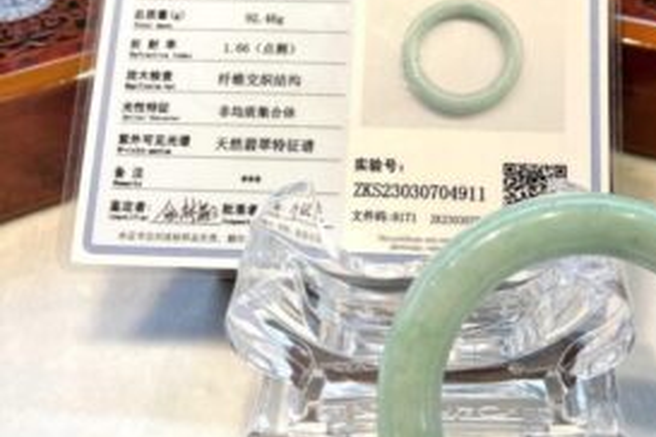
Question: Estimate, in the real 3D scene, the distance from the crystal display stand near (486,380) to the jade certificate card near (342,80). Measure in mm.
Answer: roughly 67 mm

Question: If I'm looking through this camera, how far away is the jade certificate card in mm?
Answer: roughly 310 mm

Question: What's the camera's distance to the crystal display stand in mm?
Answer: roughly 302 mm

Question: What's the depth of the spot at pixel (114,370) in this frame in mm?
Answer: roughly 324 mm

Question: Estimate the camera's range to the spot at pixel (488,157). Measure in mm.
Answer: roughly 304 mm

